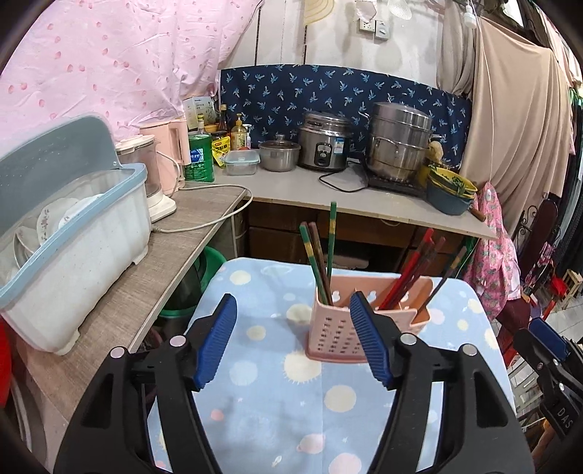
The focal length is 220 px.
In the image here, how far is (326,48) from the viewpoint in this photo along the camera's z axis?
3.002 ft

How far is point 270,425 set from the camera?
234mm

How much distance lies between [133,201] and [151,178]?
0.924 feet

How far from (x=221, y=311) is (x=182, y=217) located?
53.1 centimetres

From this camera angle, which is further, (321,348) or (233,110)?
(233,110)

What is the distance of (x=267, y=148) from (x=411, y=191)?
641mm

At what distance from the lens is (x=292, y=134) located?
3.852 ft

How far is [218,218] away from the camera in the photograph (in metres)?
0.556

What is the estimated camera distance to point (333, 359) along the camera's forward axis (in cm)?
32.9

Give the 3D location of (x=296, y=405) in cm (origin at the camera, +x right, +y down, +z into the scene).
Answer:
(0.6, 25.1, 26.4)

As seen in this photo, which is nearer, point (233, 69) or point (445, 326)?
point (445, 326)

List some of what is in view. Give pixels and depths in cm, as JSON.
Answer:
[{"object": "back counter", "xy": [328, 190], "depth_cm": 82.4}, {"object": "wood-grain counter", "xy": [120, 310], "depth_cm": 29.3}, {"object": "blue dotted cloth", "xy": [277, 394], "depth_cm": 27.9}, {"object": "rice cooker", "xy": [323, 146], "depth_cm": 90.0}, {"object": "blender", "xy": [153, 175], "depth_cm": 54.3}, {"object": "pink perforated utensil holder", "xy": [339, 325], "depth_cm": 27.4}]

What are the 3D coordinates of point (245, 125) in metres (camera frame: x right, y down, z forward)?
(-0.254, -0.602, 1.096)

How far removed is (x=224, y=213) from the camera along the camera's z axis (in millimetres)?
578

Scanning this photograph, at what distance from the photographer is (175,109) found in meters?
0.768

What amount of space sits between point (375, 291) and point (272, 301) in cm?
20.8

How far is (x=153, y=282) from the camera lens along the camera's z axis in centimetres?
35.9
